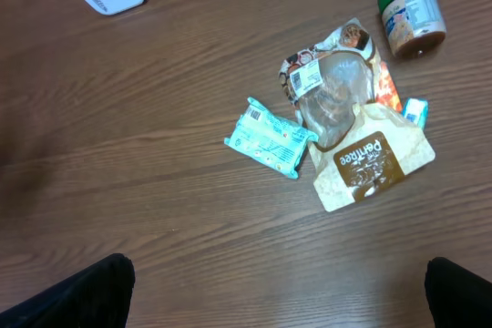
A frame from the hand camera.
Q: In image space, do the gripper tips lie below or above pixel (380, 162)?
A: below
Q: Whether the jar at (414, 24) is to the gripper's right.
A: yes
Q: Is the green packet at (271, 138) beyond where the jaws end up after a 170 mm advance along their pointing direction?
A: yes
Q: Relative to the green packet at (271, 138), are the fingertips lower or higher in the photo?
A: lower
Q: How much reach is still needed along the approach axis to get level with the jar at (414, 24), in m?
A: 0.32 m
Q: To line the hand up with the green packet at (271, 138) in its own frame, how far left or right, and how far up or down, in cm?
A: left by 2 cm, then down by 7 cm
